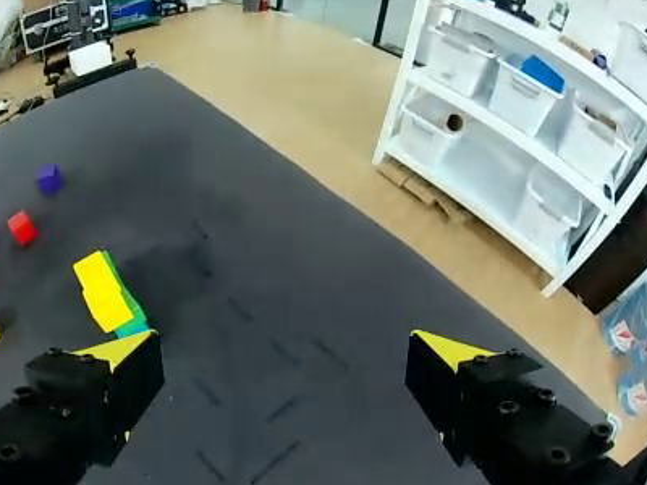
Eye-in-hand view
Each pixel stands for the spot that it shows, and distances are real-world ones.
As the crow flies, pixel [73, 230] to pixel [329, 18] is 377.8 cm.
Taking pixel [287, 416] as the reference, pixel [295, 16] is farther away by 305.4 cm.
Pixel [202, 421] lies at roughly 26.8 cm from the camera.
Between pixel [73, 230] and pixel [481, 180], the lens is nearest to pixel [73, 230].
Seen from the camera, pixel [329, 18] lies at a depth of 320.0 cm.
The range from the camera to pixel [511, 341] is 37.5 cm.
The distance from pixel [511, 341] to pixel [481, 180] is 135.5 cm.
